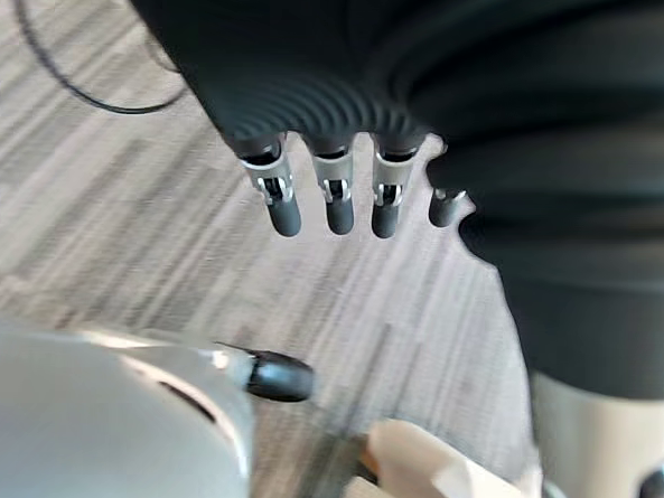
The spot at pixel 31,138 closer than the spot at pixel 28,439? (Y/N)
Answer:
N.
Range to the spot at pixel 504,265? Use cm.
Answer:
6.4
How much further away from here is the spot at pixel 393,345 than the spot at pixel 192,364? Use cm.
Answer:
34.5
closer to camera: the spot at pixel 225,43 or the spot at pixel 168,430?
Answer:
spot at pixel 225,43
How far is the spot at pixel 31,138 away from the spot at pixel 393,345? Use cm.
Answer:
68.9
I need the actual distance from the spot at pixel 168,430 to the spot at pixel 28,439, not the on-screen one. Use cm.
Answer:
6.5
